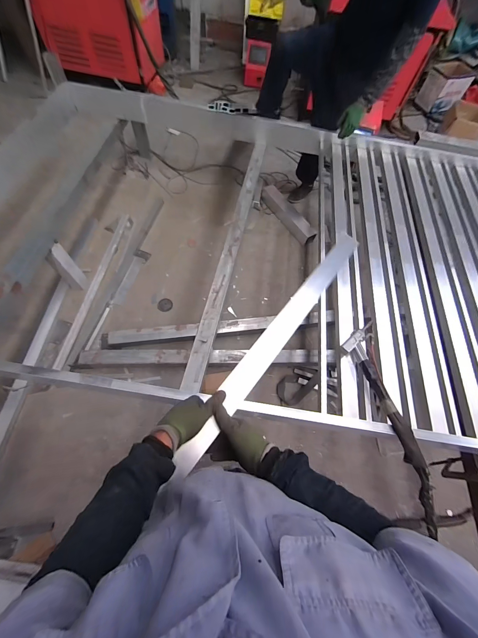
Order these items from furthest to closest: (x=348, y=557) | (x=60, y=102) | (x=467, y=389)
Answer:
(x=60, y=102) → (x=467, y=389) → (x=348, y=557)

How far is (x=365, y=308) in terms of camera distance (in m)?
1.164

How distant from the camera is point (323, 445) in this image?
138.0 cm

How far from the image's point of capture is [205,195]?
211.2 cm

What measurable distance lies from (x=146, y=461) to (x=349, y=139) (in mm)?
2056

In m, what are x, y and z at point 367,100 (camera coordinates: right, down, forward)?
(0.674, -1.147, 1.369)

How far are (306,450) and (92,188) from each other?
234.5cm

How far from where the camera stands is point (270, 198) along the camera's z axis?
7.064 ft

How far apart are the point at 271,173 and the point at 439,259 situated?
1580mm

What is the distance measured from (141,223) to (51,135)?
722 mm

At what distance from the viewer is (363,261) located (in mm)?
1268

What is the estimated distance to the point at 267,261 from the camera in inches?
75.08

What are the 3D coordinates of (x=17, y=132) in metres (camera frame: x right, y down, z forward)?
(-1.182, -0.994, 1.389)

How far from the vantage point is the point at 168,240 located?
6.102ft

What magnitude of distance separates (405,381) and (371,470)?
640mm

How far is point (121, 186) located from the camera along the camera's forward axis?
209.1 centimetres

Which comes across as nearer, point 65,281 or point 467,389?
point 467,389

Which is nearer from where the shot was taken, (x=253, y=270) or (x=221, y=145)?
(x=253, y=270)

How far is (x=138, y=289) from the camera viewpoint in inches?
66.76

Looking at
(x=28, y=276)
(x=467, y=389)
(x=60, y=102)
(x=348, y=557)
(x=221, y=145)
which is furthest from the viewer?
(x=221, y=145)

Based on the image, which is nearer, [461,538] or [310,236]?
[461,538]

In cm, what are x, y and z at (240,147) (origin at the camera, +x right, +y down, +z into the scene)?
(1.5, -155.3, 236.0)

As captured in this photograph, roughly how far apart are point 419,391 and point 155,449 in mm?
1033
